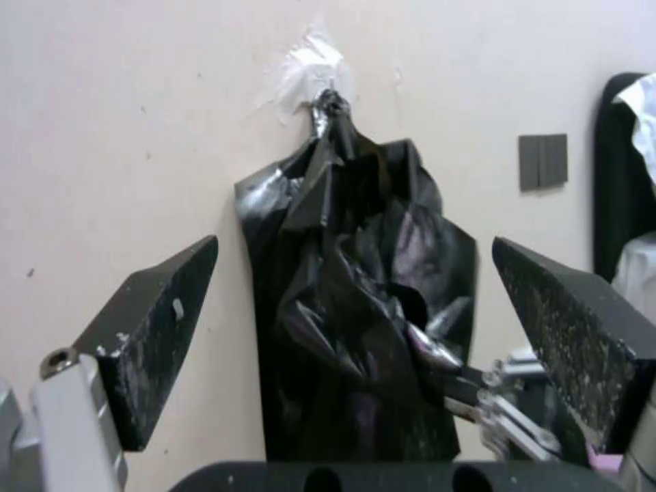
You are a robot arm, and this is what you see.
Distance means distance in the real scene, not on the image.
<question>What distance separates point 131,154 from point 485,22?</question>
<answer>Around 601 mm.</answer>
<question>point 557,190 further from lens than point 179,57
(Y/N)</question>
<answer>Y.</answer>
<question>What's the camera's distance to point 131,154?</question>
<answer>Around 406 mm.</answer>
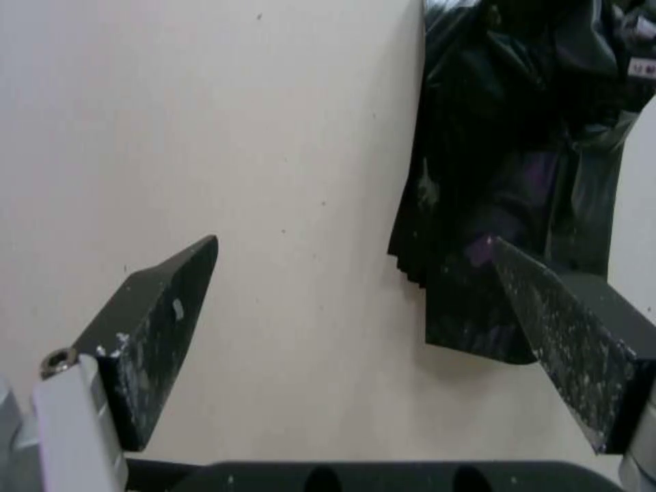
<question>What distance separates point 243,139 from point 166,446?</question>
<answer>Around 459 mm.</answer>
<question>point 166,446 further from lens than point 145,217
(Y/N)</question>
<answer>Y.</answer>
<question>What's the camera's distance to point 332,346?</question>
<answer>Around 584 mm.</answer>
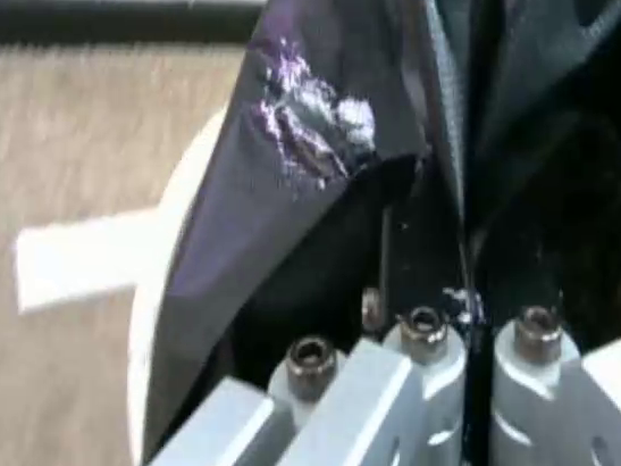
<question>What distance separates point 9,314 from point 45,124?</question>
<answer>Around 140 mm.</answer>
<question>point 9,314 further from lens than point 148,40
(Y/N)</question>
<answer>N.</answer>
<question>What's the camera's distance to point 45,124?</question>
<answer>Around 543 mm.</answer>
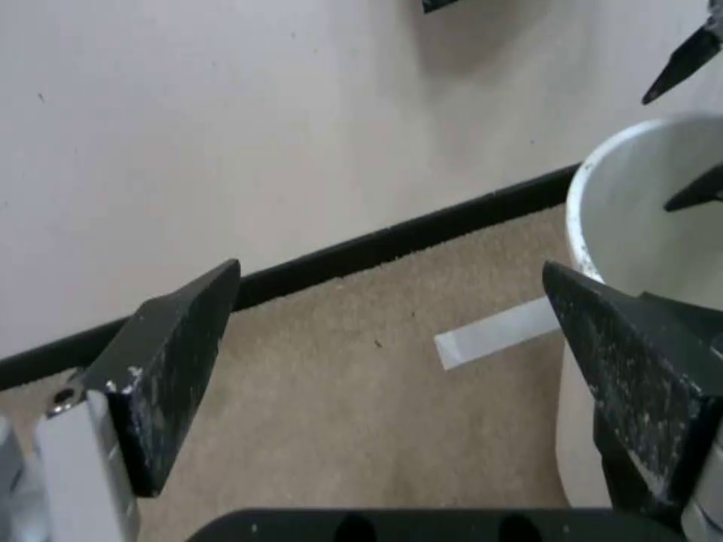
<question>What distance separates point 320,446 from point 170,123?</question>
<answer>Around 402 mm.</answer>
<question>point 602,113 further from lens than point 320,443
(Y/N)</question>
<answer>Y.</answer>
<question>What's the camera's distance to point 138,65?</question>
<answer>Around 477 mm.</answer>
